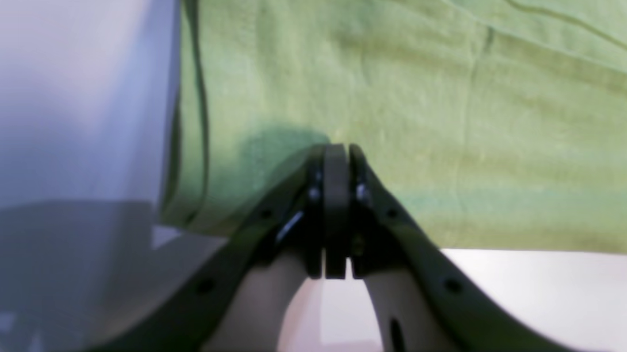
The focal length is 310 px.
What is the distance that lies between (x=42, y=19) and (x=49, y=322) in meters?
0.099

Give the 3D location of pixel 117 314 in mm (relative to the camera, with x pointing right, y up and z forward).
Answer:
(-69, -49, 112)

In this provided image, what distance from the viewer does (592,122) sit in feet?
0.467

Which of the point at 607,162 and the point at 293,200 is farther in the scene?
the point at 607,162

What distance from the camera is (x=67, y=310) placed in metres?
0.110

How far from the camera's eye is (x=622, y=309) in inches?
5.44

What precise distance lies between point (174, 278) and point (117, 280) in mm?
19

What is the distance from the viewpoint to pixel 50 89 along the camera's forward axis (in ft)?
0.339

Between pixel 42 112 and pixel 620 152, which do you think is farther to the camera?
pixel 620 152

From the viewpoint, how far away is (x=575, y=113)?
0.141m

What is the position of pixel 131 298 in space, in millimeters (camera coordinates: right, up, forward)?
(-64, -44, 113)

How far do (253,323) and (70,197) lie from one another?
0.260ft

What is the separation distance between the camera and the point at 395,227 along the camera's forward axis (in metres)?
0.079

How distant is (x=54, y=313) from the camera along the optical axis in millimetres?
110

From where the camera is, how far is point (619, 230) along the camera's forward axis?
0.140 meters

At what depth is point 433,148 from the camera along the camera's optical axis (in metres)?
0.132

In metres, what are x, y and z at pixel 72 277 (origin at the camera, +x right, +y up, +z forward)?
(-0.082, -0.035, 0.110)

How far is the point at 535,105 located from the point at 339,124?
9.3 centimetres

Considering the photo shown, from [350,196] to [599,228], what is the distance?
0.134m

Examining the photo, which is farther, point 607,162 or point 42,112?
point 607,162

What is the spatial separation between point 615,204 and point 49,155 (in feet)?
0.770
